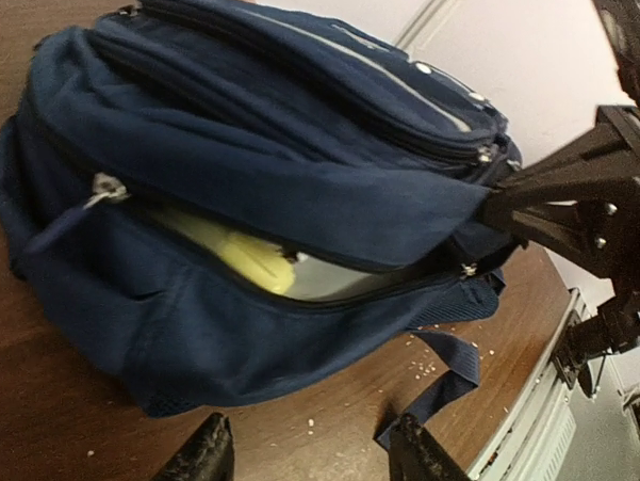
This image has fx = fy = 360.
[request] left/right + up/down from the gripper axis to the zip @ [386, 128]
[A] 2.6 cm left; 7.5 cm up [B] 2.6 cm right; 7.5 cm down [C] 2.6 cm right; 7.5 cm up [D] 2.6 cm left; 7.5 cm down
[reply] [C]
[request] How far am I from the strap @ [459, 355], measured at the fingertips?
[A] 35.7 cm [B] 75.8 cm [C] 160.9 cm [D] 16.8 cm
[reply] [D]
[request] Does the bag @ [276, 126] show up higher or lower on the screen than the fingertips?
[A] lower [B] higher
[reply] [B]
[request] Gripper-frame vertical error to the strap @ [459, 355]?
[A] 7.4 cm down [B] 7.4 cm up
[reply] [A]
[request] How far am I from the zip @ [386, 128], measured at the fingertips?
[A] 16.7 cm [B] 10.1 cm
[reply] [B]
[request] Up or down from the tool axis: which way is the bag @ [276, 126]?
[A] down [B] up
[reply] [B]
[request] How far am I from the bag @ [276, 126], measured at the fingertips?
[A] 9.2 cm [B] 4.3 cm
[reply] [A]
